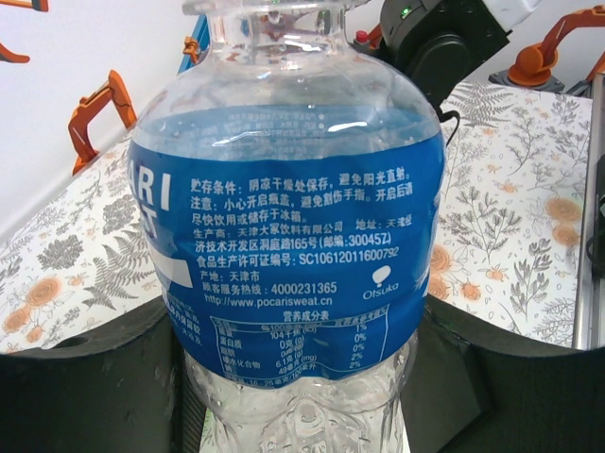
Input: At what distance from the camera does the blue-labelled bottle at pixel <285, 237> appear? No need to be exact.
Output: 5cm
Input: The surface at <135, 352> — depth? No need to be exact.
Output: 7cm
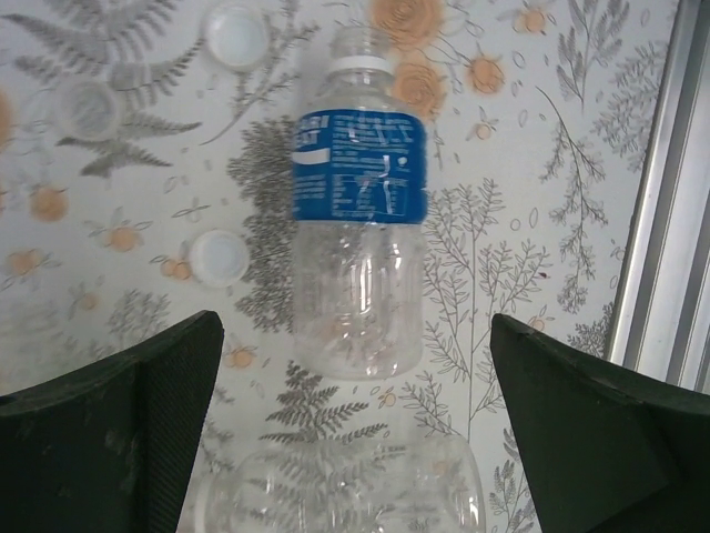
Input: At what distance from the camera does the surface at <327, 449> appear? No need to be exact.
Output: 27cm
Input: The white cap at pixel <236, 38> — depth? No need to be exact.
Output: 23cm
